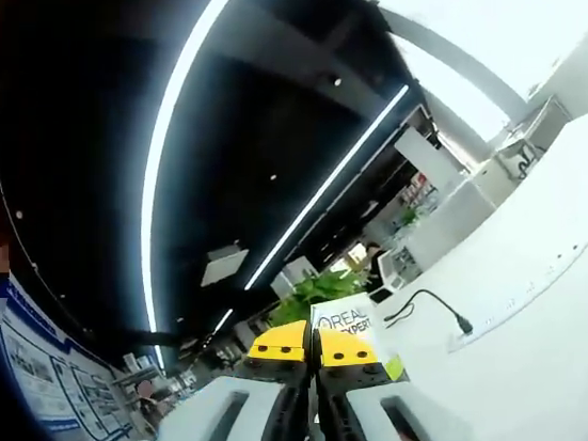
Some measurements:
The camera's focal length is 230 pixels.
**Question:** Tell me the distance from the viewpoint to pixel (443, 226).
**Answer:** Roughly 32.6 inches from the viewpoint.

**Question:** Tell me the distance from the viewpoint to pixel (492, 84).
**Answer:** Roughly 45.1 inches from the viewpoint.

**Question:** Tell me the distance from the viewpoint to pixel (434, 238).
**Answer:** Roughly 33.9 inches from the viewpoint.

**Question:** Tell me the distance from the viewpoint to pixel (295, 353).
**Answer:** Roughly 3.1 inches from the viewpoint.

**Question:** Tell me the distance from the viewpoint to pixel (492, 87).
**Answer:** Roughly 46.3 inches from the viewpoint.

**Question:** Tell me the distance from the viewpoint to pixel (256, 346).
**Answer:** Roughly 3.3 inches from the viewpoint.

